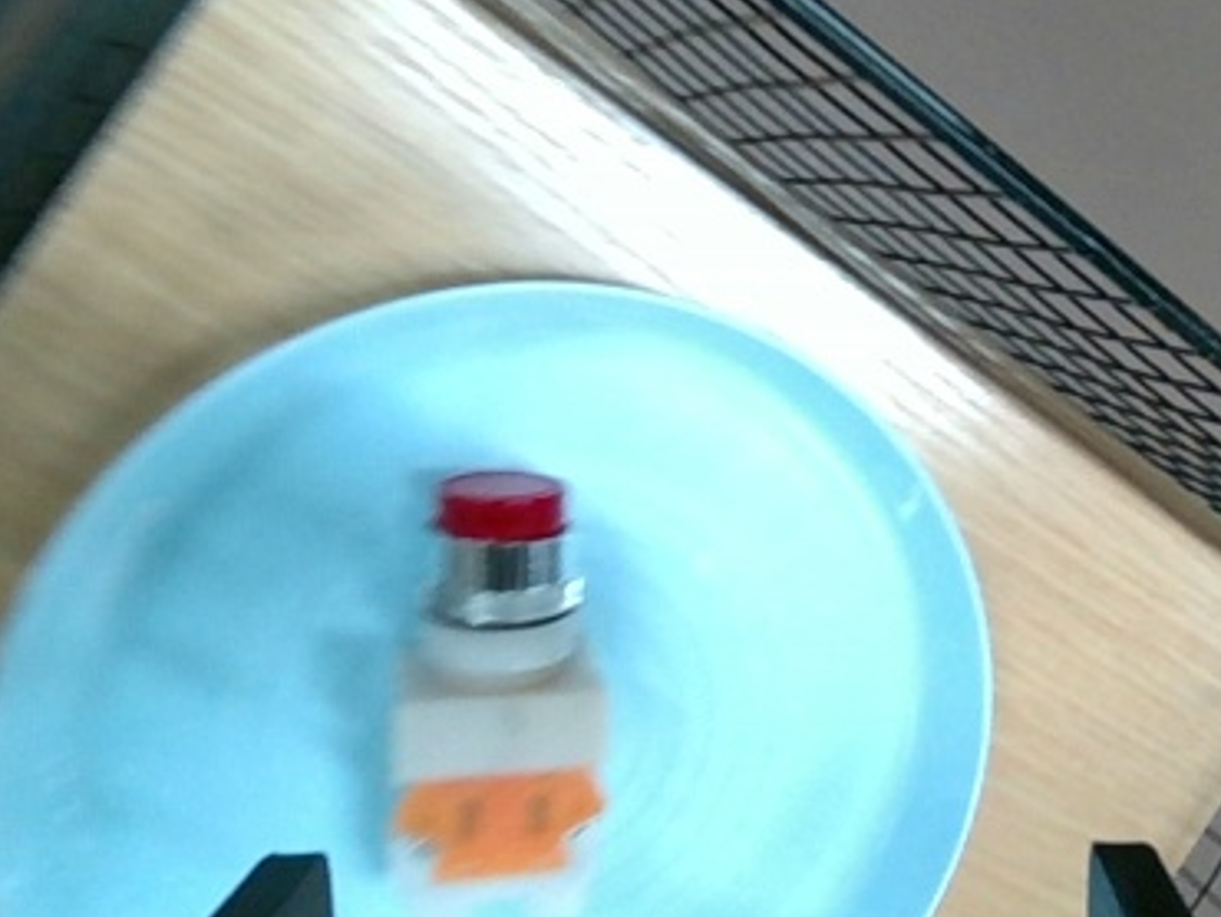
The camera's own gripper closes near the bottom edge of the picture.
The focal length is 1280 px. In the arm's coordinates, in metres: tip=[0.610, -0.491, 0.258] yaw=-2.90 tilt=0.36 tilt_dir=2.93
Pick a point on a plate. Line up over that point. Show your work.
Plate: pixel (183, 700)
Spot straight below the gripper: (585, 593)
Gap right in the picture ~ -0.078 m
Gap up in the picture ~ -0.017 m
Picture right, in the arm's axes = (cos(yaw), sin(yaw)) = (cos(-2.90), sin(-2.90)) = (-0.971, -0.239)
Picture up, in the arm's axes = (-sin(yaw), cos(yaw)) = (0.239, -0.971)
Move = gap right * picture right + gap up * picture up = -0.078 * (-0.971, -0.239) + (-0.017) * (0.239, -0.971) = (0.072, 0.035) m
Goal = tip + move = (0.610, -0.491) + (0.072, 0.035) = (0.682, -0.456) m
Distance to move = sqrt(0.072**2 + 0.035**2) = 0.080 m
Lined up to begin with (within 0.02 m)? 0.080 >= 0.02, so no
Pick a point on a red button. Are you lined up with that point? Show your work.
Red button: pixel (499, 509)
Spot straight below the gripper: (585, 593)
Gap right in the picture ~ -0.016 m
Gap up in the picture ~ 0.020 m
Picture right, in the arm's axes = (cos(yaw), sin(yaw)) = (cos(-2.90), sin(-2.90)) = (-0.971, -0.239)
Picture up, in the arm's axes = (-sin(yaw), cos(yaw)) = (0.239, -0.971)
Move = gap right * picture right + gap up * picture up = -0.016 * (-0.971, -0.239) + 0.020 * (0.239, -0.971) = (0.020, -0.016) m
Goal = tip + move = (0.610, -0.491) + (0.020, -0.016) = (0.630, -0.507) m
Distance to move = sqrt(0.020**2 + (-0.016)**2) = 0.026 m
Lined up (within 0.02 m)? 0.026 >= 0.02, so no
